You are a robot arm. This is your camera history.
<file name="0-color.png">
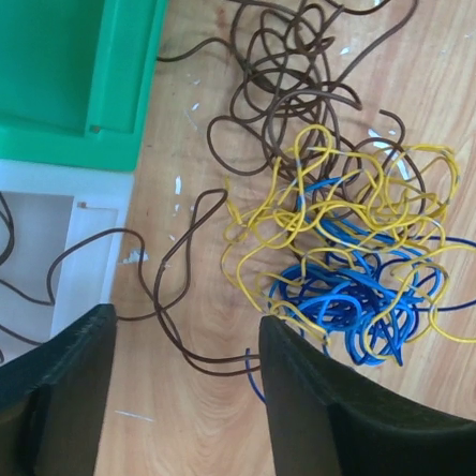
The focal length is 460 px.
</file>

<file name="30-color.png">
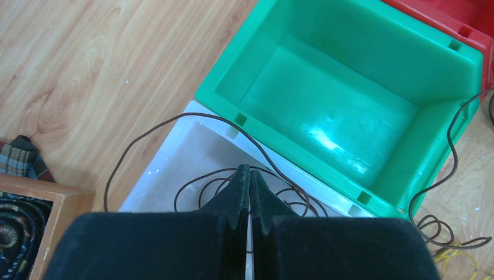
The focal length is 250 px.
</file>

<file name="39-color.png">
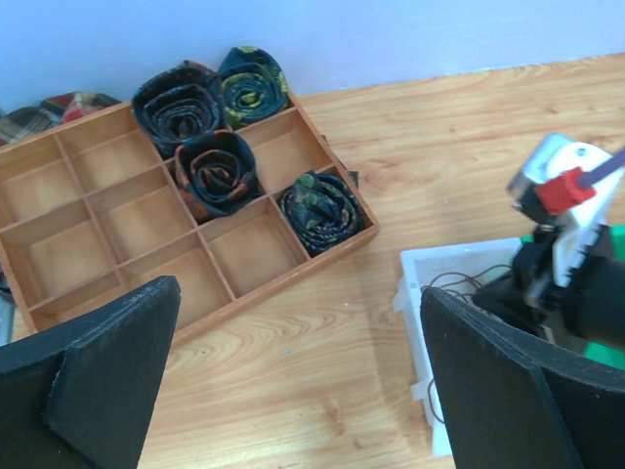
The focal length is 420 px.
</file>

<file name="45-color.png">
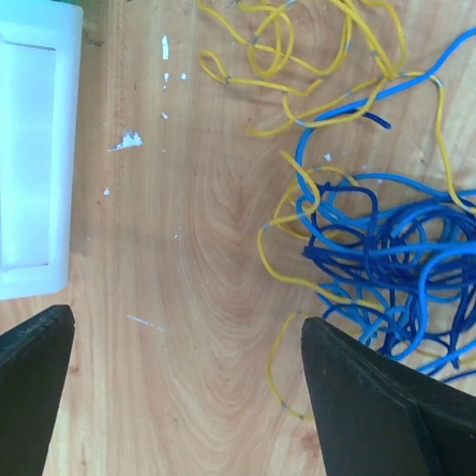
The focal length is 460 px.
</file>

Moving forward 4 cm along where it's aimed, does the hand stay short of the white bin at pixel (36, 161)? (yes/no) Yes
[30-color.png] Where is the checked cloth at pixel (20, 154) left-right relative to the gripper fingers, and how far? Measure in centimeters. Left: 22.0 cm
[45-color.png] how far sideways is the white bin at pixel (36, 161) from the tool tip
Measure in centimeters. Left: 6.1 cm
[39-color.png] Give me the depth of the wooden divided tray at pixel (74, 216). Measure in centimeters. 43.5 cm
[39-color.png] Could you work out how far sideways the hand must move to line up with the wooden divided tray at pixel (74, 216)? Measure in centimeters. Left: 23.8 cm
